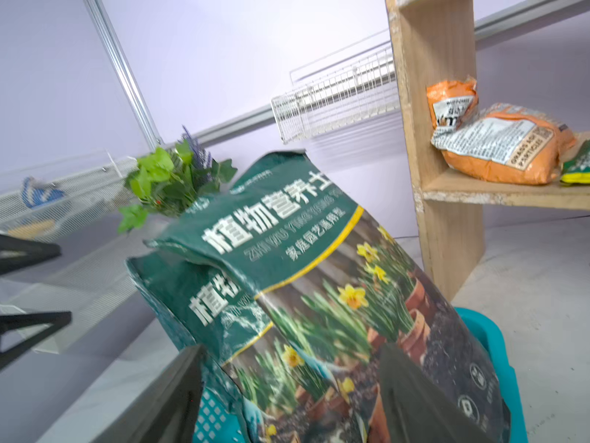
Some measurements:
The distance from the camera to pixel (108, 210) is 0.517 meters.
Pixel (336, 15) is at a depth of 0.505 meters.
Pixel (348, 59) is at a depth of 0.526 meters.
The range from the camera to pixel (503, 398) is 0.207 meters.
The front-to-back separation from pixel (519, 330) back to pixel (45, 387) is 0.130 meters.
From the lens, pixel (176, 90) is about 0.689 meters away.
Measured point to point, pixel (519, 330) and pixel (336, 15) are 0.604 meters apart.
